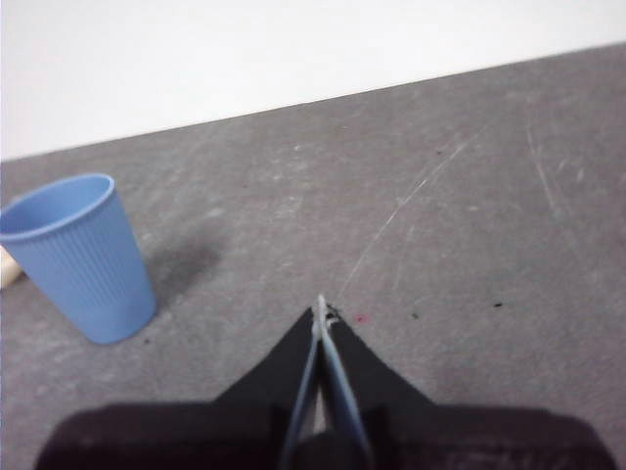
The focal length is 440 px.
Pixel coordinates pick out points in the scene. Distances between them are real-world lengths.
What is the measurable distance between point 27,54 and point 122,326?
23.48 inches

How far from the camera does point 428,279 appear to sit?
31.6cm

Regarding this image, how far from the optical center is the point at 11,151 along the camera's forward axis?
0.789 meters

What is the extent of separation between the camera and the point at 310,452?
85 mm

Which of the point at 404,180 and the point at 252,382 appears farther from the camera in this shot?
the point at 404,180

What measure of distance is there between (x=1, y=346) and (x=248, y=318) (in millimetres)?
206

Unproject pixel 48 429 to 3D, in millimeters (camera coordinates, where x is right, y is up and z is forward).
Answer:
(-169, -121, 273)

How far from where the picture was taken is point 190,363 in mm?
296

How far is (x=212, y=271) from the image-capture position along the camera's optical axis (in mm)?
380

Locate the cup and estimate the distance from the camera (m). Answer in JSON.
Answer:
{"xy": [80, 258], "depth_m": 0.282}

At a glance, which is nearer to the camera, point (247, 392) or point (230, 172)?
point (247, 392)

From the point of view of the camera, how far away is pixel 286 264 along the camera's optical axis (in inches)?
14.44

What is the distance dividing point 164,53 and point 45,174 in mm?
264

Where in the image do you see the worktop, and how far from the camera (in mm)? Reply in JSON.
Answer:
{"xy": [469, 224], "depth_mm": 359}

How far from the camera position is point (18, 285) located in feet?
1.388

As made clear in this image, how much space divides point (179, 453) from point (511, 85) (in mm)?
651

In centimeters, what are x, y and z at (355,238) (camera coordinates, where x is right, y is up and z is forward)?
(3.0, -0.4, 37.8)

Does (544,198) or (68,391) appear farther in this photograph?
(544,198)

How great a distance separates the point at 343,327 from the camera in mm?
114
